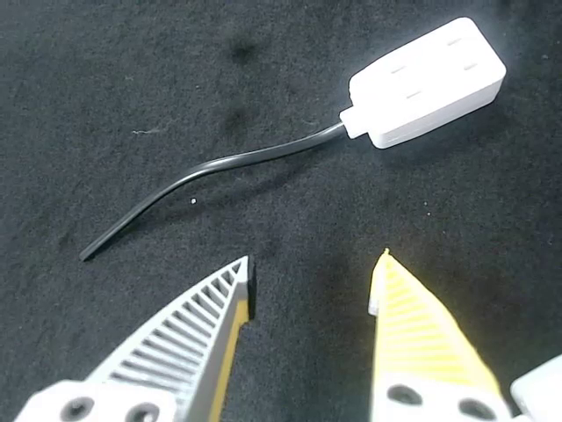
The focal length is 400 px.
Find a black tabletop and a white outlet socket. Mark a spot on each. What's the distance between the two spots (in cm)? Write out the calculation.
Black tabletop: pixel (105, 87), depth: about 20.9 cm
White outlet socket: pixel (426, 80), depth: about 14.6 cm
Difference in the image plane: about 14.4 cm
Depth difference = 20.9 - 14.6 = 6.3 cm
Straight-line distance = sqrt(difference in the image plane^2 + depth difference^2) = sqrt(14.4^2 + 6.3^2) = 15.7 cm
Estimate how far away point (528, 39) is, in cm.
16.3
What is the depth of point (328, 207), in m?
0.163
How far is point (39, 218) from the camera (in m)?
0.196
